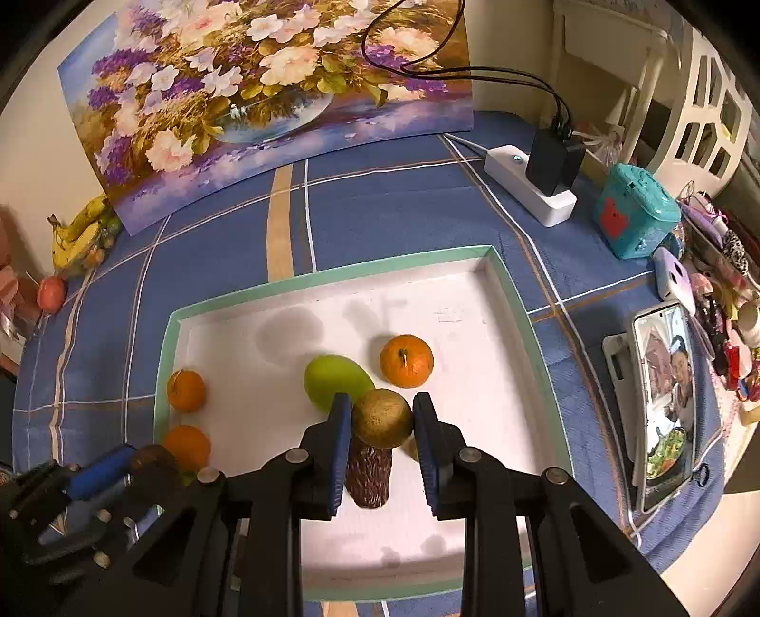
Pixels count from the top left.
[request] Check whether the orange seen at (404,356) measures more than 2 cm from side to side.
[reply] yes
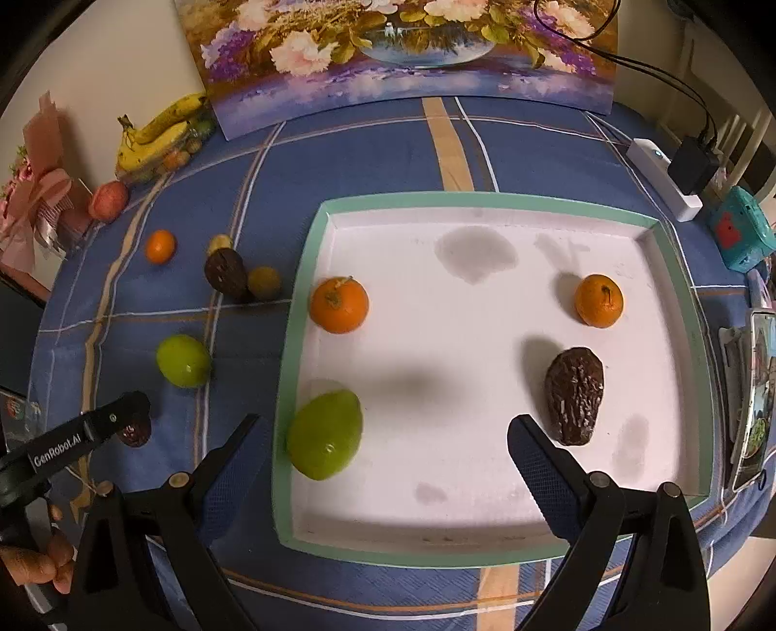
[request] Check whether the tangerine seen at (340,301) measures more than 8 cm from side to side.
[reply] no
